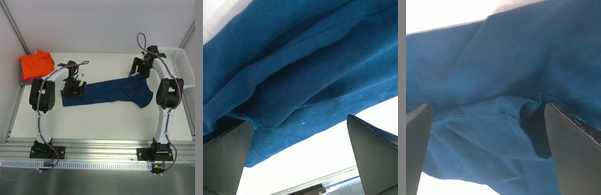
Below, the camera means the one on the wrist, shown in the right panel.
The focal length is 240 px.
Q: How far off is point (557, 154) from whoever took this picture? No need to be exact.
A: Estimated at 12 cm.
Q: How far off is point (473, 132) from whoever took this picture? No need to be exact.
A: Estimated at 22 cm.
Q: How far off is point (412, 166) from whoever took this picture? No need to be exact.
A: Estimated at 11 cm.
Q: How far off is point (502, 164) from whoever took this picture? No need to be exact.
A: Estimated at 24 cm.
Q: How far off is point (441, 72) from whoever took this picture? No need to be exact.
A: Estimated at 22 cm.
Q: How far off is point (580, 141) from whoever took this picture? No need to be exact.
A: Estimated at 9 cm.
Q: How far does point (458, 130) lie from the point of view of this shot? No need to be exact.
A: The depth is 23 cm.
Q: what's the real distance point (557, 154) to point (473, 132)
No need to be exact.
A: About 12 cm.
